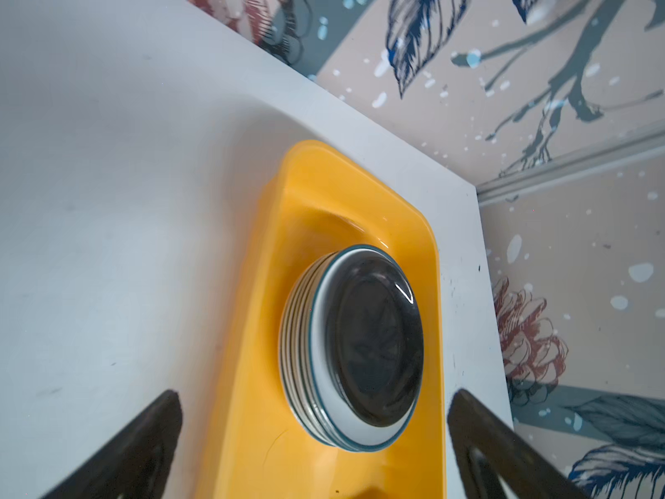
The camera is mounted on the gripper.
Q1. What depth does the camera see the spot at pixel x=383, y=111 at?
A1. 47.4 centimetres

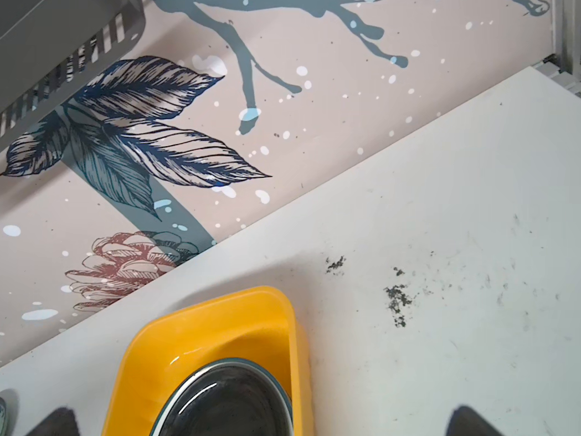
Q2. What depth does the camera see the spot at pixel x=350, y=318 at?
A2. 43.5 centimetres

